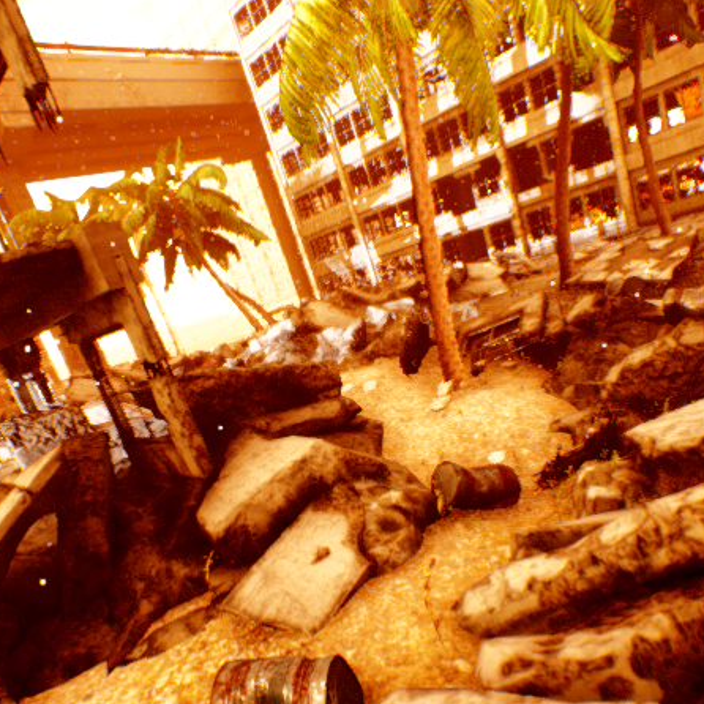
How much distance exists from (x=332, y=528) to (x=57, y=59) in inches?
1338

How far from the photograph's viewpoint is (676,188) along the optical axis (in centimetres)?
2462

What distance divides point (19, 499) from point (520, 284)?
60.9ft

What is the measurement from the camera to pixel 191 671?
3883mm

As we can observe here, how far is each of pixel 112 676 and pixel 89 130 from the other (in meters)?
37.2

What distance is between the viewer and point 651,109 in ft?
148

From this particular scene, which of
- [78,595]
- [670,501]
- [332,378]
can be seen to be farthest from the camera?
[332,378]

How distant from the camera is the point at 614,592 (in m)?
3.13

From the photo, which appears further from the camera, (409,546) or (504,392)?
(504,392)

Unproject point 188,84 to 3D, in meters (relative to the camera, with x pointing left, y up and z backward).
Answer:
(11.32, 18.01, -35.43)

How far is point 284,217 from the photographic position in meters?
50.2

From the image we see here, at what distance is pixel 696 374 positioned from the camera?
22.6 feet

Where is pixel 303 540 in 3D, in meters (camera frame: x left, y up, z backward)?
(0.51, -1.95, -5.00)

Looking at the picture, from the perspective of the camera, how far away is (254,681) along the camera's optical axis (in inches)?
115

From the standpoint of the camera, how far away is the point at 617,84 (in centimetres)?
2455

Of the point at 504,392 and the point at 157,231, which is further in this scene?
the point at 157,231

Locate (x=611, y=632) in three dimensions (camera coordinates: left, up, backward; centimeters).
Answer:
(-140, -154, -276)

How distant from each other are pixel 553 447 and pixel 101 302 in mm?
6374

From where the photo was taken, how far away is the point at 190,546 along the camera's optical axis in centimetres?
593

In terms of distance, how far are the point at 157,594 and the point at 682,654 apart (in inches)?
192

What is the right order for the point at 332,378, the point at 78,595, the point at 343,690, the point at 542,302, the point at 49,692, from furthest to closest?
1. the point at 542,302
2. the point at 332,378
3. the point at 78,595
4. the point at 49,692
5. the point at 343,690

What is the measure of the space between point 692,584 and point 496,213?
28381mm
